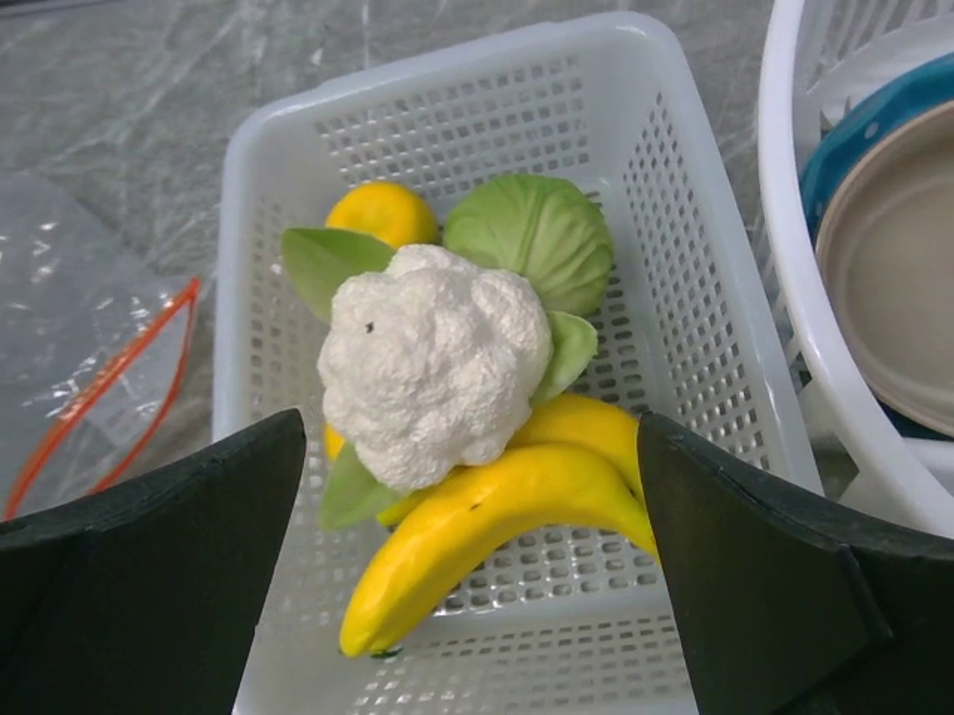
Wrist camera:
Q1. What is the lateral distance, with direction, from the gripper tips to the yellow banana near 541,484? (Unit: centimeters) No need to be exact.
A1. Right 3 centimeters

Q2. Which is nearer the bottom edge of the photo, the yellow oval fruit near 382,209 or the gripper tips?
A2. The gripper tips

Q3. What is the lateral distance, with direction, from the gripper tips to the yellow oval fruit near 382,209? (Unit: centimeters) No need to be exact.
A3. Left 6 centimeters

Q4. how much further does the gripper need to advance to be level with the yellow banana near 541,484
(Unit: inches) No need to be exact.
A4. Approx. 2 inches

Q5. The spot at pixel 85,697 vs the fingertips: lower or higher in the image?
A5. Lower

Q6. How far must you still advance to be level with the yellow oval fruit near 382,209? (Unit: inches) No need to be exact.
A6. Approx. 8 inches

